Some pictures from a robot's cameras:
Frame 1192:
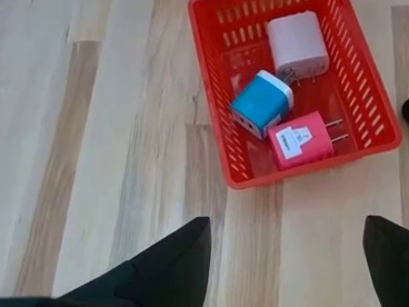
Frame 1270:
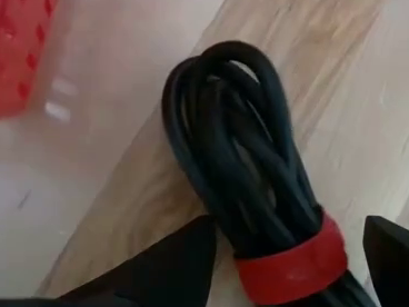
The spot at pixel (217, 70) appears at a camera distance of 3.9 inches.
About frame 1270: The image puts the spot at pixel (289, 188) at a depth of 3.6 inches.
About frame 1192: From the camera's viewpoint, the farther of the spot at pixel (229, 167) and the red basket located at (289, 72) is the red basket located at (289, 72).
